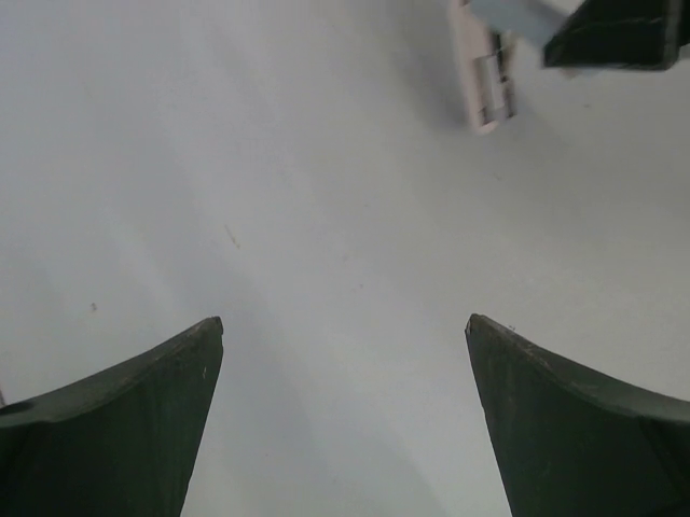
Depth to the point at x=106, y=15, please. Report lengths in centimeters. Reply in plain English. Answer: The depth of the point at x=106, y=15 is 40.9 centimeters.
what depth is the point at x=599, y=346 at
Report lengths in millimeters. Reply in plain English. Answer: The z-distance from the camera to the point at x=599, y=346 is 332 millimeters.
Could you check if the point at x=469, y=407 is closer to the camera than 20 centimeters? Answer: no
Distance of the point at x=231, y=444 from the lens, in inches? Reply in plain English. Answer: The point at x=231, y=444 is at a depth of 13.4 inches.
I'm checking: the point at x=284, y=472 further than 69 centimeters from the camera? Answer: no
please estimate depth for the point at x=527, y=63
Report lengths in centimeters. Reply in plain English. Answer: Looking through the camera, the point at x=527, y=63 is about 37.2 centimeters away.
